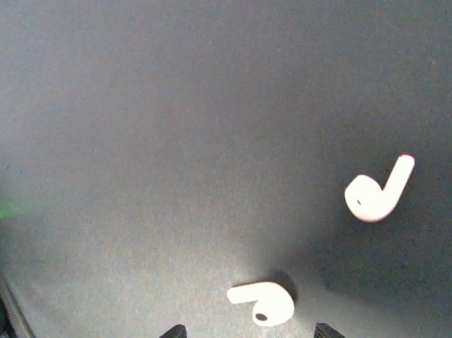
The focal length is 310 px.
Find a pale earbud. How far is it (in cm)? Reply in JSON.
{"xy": [372, 201], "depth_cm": 12.2}
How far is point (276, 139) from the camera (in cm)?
14.7
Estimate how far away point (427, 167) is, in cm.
12.1
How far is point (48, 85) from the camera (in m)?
0.221
